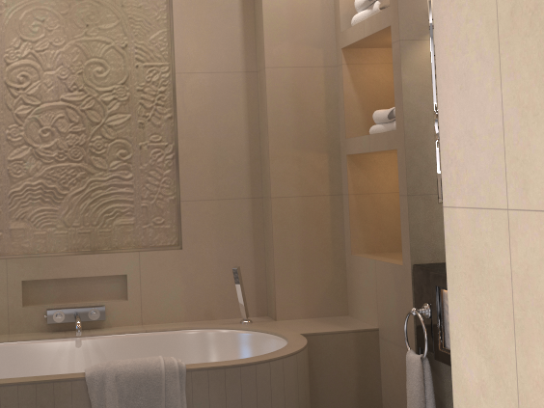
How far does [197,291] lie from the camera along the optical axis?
427 cm

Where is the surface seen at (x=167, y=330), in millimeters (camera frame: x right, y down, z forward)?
(-500, 601, 4086)

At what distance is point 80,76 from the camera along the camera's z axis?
4132mm

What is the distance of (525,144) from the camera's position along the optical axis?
122 cm

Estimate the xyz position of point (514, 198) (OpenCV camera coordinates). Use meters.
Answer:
(0.34, -0.01, 1.26)

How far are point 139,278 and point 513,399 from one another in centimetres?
307

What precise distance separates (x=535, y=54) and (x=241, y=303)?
3.09 m

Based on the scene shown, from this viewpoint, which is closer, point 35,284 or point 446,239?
point 446,239

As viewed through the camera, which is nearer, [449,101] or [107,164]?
[449,101]

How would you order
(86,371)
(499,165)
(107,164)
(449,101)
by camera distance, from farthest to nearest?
(107,164) → (86,371) → (449,101) → (499,165)

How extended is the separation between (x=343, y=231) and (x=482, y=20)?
303 centimetres

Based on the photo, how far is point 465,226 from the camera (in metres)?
1.40

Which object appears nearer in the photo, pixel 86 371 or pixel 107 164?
pixel 86 371

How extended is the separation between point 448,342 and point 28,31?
241 cm

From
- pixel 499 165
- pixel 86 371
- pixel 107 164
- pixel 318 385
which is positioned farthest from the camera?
pixel 107 164

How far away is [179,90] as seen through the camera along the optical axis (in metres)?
4.23

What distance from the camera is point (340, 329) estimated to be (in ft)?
13.0

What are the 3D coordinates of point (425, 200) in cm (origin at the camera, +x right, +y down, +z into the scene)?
(63, -2, 360)

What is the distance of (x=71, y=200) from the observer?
413 centimetres

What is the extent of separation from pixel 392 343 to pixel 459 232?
247 cm

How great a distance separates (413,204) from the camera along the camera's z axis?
11.8 ft

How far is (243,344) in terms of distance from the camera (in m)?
4.03

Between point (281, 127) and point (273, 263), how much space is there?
67 centimetres
